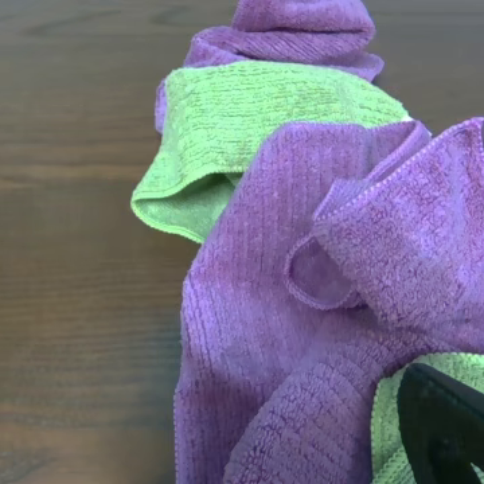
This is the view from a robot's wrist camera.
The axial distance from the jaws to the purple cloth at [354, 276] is 0.09 m.
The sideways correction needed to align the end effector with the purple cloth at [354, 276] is 0.07 m right.
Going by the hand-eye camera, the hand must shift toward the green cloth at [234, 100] up.
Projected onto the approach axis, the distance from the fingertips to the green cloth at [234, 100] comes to 0.20 m.
